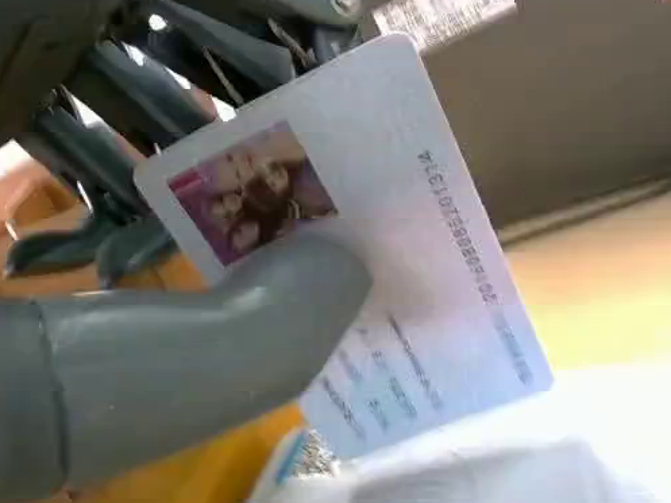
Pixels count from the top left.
Q: What depth does the camera see the surface at (37, 194) at?
A: ~24.8 cm
Q: Depth of the surface at (186, 487) from the viewer?
A: ~15.5 cm
Q: I need to know which of the surface at (536, 294) and the surface at (227, 455) is farther from the camera.
A: The surface at (536, 294)
Q: I'd like the distance from the camera to the surface at (349, 480).
A: ~15.4 cm
